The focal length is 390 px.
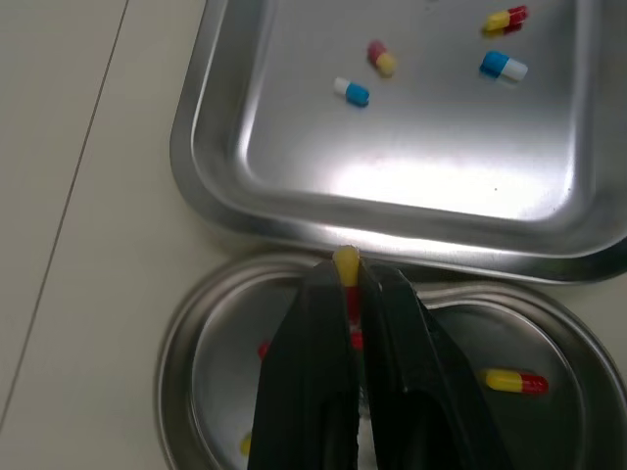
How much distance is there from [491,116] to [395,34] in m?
0.066

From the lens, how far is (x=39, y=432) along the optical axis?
173mm

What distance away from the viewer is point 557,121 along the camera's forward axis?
0.179 m

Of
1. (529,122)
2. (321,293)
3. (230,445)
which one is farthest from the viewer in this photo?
(529,122)

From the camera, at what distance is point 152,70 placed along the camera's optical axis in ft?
0.689

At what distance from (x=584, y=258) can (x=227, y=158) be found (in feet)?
0.517

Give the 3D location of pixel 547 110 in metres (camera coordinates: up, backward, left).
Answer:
(0.059, -0.181, -0.109)

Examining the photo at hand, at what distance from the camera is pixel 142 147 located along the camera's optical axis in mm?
199

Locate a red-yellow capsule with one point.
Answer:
(345, 269)

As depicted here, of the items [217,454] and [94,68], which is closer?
[217,454]

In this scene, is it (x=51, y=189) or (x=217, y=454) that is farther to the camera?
(x=51, y=189)

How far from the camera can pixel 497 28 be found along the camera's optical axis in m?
0.193

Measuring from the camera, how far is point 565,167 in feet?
0.571

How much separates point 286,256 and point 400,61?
4.66 inches

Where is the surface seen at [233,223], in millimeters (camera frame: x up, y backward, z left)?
(5, -159, 34)

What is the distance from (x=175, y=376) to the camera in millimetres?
158

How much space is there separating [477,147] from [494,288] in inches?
2.80

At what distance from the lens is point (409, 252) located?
0.496ft
